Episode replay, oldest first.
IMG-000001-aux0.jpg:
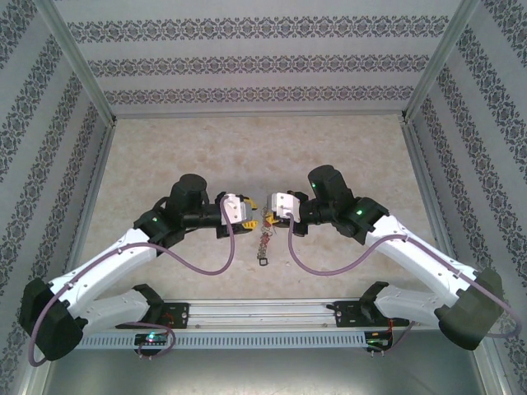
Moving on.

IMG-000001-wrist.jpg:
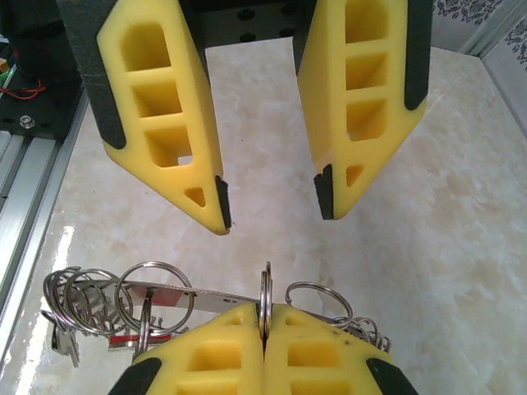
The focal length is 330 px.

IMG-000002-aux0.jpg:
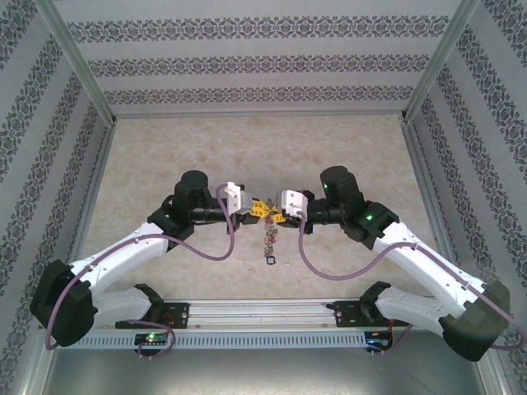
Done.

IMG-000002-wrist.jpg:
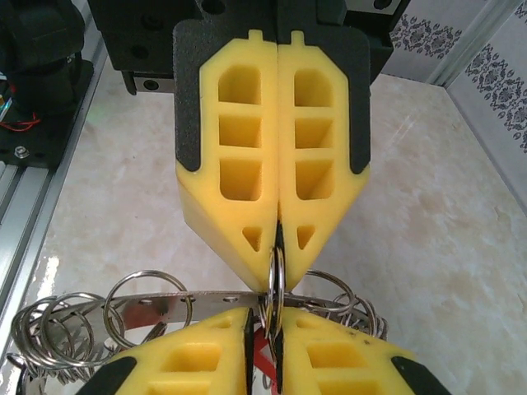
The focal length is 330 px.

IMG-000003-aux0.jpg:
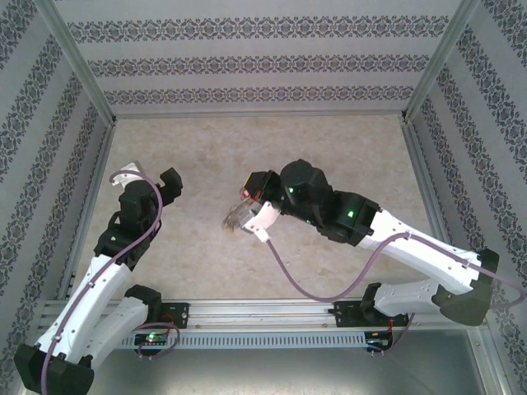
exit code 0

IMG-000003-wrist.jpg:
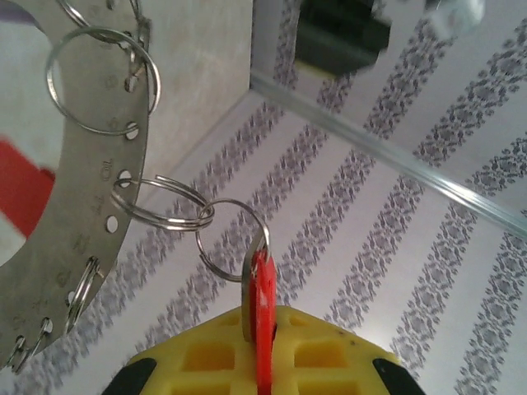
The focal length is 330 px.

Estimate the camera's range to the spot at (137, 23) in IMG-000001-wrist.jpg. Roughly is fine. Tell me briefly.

Around 7 cm.

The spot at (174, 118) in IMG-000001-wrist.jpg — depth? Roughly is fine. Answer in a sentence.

The depth is 8 cm.

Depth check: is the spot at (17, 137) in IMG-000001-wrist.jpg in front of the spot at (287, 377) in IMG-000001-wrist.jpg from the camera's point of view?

no

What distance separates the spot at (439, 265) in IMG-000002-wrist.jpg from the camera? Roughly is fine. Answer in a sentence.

The spot at (439, 265) in IMG-000002-wrist.jpg sits about 44 cm away.

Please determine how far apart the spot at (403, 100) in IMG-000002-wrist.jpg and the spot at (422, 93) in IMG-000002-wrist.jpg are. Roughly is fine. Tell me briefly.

Estimated: 8 cm.

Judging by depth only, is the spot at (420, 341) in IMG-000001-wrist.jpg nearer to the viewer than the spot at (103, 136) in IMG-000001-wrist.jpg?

no

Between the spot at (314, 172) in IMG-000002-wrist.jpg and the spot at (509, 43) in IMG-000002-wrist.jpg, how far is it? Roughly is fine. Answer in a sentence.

It's about 81 cm.

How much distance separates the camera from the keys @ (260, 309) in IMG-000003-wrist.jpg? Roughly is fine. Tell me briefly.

Estimated at 6 cm.

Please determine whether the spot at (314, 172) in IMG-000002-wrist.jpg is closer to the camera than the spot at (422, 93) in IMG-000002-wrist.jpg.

yes

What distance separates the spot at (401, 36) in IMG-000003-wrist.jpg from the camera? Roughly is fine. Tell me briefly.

Somewhere near 60 cm.

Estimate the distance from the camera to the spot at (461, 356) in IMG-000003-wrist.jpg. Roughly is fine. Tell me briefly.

Around 64 cm.

